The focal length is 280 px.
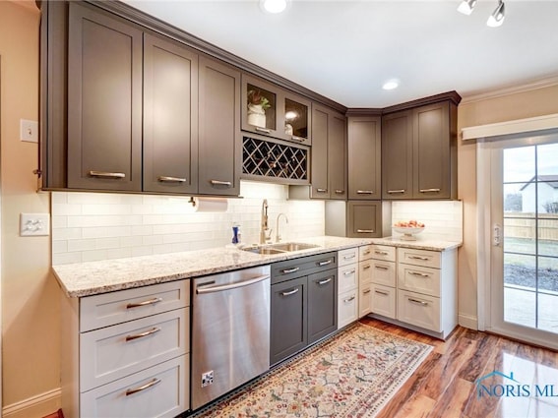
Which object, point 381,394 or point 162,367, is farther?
point 381,394

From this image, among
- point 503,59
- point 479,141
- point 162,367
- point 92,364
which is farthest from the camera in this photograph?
point 479,141

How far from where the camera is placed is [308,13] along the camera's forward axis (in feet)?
5.68

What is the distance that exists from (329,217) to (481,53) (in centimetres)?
212

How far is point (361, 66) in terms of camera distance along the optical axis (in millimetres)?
2386

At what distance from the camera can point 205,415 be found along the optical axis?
1.73m

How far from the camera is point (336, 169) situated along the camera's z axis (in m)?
3.29

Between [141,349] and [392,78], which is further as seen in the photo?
[392,78]

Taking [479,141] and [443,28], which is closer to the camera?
[443,28]

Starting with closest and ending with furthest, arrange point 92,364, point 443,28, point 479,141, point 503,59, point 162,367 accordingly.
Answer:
point 92,364
point 162,367
point 443,28
point 503,59
point 479,141

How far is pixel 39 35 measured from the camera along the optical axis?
4.93ft

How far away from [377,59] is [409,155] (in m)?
1.33

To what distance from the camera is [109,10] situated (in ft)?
5.20

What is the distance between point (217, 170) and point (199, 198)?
0.25 meters

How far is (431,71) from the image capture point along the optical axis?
2498mm

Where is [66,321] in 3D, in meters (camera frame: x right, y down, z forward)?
(-1.19, 0.63, 1.54)

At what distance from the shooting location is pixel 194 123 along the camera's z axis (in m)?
1.98

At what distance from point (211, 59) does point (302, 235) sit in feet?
6.76

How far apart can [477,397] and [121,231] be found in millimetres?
2696

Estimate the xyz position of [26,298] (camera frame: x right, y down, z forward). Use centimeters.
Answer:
(-152, 54, 165)

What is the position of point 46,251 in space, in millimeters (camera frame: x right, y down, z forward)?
(-1437, 262, 1697)

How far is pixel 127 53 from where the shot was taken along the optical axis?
166 cm

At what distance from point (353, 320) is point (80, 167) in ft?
9.02
